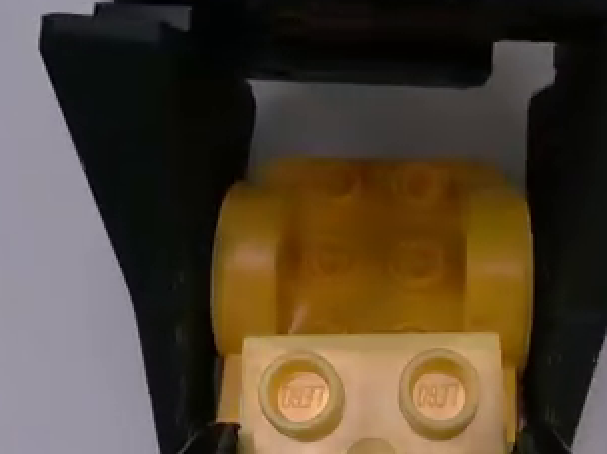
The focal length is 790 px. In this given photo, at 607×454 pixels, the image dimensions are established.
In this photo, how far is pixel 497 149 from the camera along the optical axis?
0.177m

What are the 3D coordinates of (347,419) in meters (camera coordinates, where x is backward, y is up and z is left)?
(-0.092, -0.022, -0.005)

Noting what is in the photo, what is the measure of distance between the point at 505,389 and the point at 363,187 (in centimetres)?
4.7

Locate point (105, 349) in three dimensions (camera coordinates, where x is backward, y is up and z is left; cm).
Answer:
(-16.5, -2.4, 4.0)

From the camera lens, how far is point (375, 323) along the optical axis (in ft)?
0.414

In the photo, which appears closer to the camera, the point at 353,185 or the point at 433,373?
the point at 433,373

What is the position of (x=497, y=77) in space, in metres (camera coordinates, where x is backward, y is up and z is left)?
(-0.186, 0.036, -0.047)

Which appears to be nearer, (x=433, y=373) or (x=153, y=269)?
(x=433, y=373)

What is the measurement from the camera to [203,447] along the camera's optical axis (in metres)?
0.087

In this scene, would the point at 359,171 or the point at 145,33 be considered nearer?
the point at 145,33

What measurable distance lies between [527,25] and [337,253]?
4.8cm

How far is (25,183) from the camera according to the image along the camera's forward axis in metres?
0.186

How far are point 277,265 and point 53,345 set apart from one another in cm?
6.6

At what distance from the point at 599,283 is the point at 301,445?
0.054 meters

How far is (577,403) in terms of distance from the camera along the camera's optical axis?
0.418ft

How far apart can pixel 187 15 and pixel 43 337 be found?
0.272 ft

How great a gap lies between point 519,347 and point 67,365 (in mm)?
92

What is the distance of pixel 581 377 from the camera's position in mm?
125

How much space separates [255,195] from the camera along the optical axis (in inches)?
5.21

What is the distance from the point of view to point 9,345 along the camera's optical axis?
0.168 meters

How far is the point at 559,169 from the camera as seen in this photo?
0.117 metres
